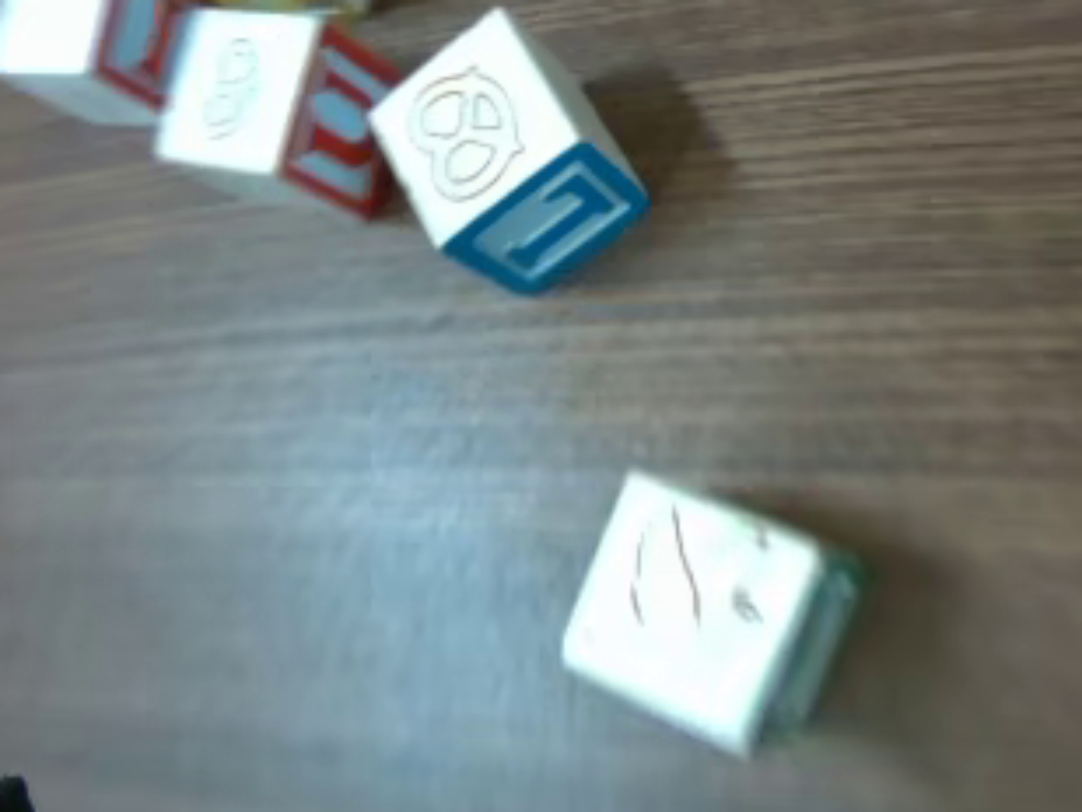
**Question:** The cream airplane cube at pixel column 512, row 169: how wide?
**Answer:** I'd put it at 32 mm.

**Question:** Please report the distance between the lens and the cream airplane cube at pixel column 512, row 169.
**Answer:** 176 mm, roughly.

